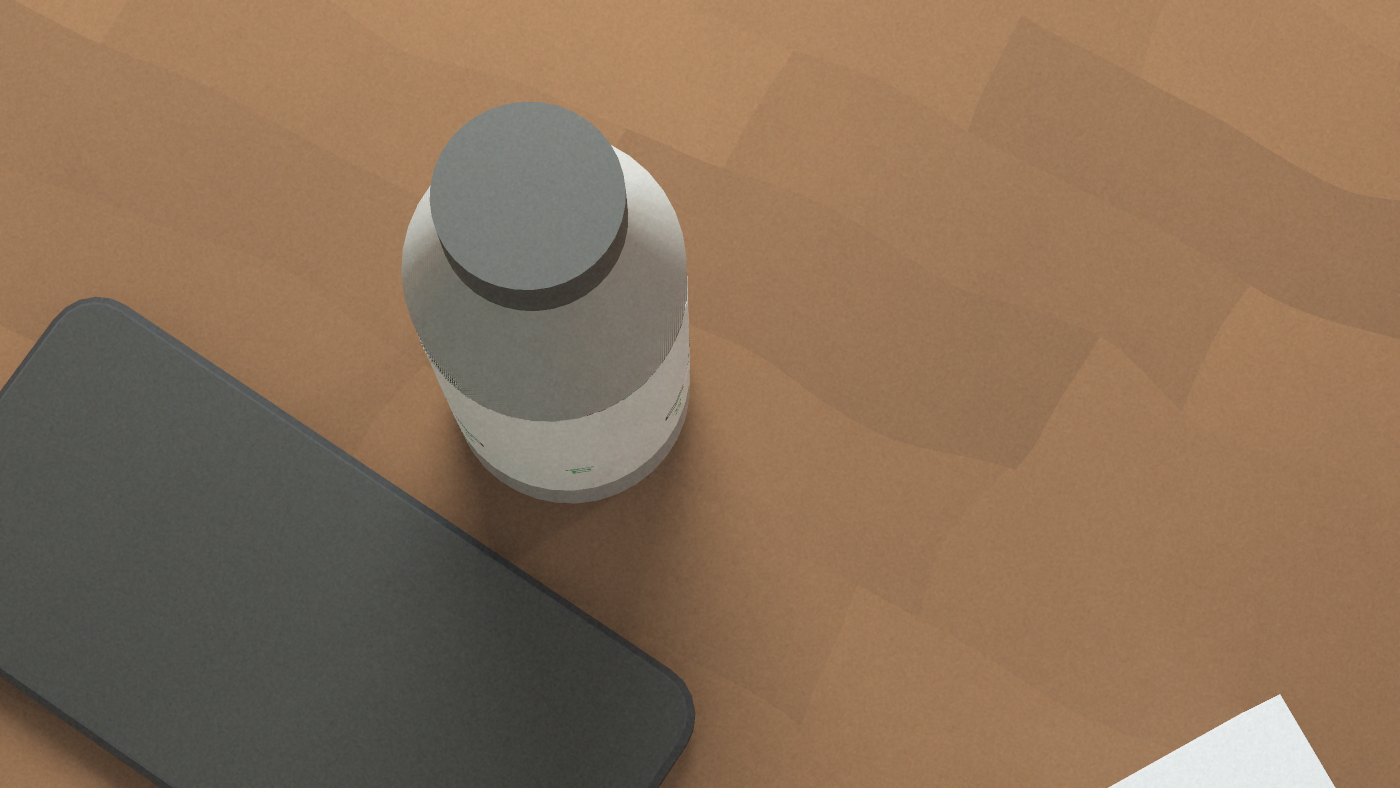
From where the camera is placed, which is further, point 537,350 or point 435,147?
point 435,147

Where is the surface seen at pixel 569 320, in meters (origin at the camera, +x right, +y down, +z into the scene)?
(-0.021, -0.012, 0.422)

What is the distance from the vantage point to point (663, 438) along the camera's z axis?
51.4 cm

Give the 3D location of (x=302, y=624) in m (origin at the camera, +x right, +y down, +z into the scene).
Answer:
(-0.078, 0.045, 0.518)

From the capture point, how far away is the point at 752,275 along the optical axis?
542 millimetres

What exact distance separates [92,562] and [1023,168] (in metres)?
0.204

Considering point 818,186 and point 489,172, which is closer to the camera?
point 489,172

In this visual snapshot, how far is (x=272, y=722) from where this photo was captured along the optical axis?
51.4 centimetres

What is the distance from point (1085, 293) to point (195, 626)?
19.0 centimetres

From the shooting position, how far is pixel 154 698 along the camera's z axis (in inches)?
20.29

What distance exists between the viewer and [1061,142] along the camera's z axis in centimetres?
54.8

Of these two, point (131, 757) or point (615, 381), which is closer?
point (615, 381)

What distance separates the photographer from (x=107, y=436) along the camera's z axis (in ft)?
1.728

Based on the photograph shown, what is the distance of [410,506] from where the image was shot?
0.524m

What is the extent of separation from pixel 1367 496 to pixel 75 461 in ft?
0.845

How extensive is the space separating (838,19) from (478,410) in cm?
14.1

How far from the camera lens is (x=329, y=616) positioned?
519 mm
